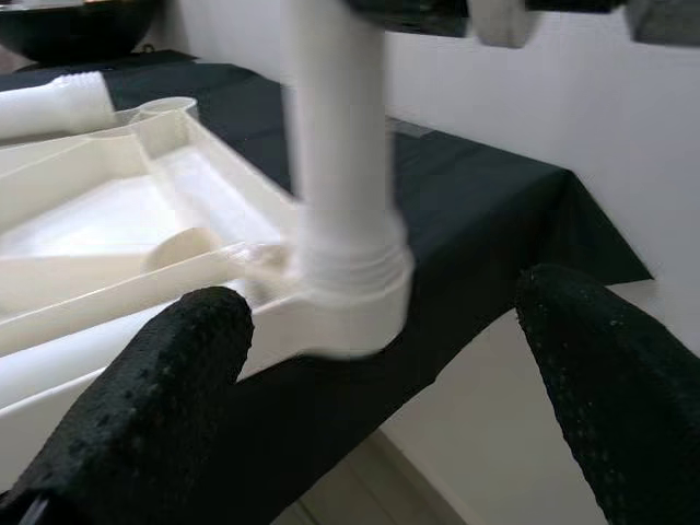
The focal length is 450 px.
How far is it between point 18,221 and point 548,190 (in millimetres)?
394

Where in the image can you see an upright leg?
(340, 165)

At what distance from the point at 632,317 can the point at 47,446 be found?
0.088 metres

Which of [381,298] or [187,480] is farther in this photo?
[381,298]

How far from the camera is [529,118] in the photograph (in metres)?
0.371

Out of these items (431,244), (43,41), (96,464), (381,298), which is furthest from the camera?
(43,41)

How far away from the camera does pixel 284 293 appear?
20.1 cm

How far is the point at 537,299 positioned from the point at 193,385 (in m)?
0.067

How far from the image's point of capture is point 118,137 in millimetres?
370

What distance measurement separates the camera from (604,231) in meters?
0.355

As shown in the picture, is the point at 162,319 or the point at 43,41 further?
the point at 43,41

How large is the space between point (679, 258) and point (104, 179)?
451 millimetres

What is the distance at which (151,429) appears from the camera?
0.061 metres

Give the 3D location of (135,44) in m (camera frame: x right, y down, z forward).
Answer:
(-0.431, -0.419, 0.858)

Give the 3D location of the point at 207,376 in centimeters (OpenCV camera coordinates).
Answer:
(-2.6, 2.0, 7.7)

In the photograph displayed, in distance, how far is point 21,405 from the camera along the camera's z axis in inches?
5.18

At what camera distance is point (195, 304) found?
8.4 cm

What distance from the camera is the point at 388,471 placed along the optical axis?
33.85 inches
